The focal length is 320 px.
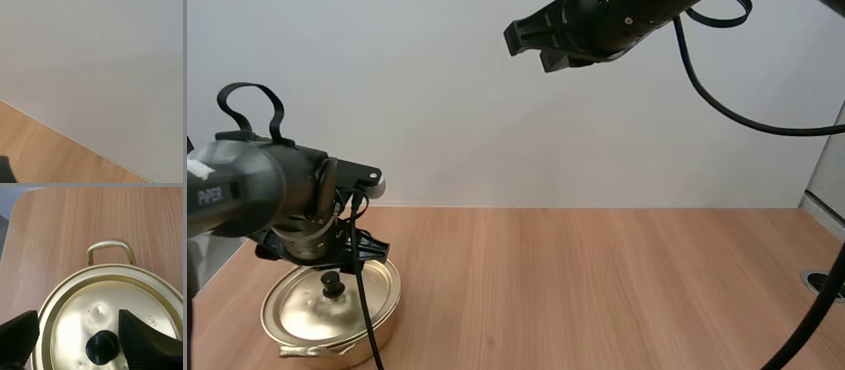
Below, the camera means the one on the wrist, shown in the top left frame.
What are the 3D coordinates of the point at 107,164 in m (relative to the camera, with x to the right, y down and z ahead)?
(0.025, 0.122, 0.554)

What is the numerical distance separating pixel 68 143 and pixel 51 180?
74mm

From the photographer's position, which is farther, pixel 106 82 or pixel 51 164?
pixel 51 164

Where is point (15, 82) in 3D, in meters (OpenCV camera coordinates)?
(-0.129, -0.015, 0.532)

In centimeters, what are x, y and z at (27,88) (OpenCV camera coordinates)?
(-10.7, -0.5, 52.8)

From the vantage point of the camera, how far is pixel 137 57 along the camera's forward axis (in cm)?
39.6

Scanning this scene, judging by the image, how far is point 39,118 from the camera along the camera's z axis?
0.570m

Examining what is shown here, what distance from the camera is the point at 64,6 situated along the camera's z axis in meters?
0.387

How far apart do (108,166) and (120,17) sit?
0.912 feet

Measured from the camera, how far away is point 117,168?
0.553 m

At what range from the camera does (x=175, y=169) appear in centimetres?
50.6

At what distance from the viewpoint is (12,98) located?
1.859ft

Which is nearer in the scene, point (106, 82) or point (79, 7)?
point (79, 7)

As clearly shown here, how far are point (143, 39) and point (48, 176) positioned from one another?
0.883 ft

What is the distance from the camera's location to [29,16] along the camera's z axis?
41.7cm

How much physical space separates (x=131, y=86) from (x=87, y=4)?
0.124 meters

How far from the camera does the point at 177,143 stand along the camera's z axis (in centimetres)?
46.7

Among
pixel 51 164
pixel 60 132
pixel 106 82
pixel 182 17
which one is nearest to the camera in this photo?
pixel 182 17

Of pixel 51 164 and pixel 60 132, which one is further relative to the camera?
pixel 60 132

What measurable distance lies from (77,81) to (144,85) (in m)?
0.097

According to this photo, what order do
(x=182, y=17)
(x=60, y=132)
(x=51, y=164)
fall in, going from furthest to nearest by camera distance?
1. (x=60, y=132)
2. (x=51, y=164)
3. (x=182, y=17)

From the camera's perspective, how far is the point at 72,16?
39.2cm

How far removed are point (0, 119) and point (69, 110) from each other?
0.134 m
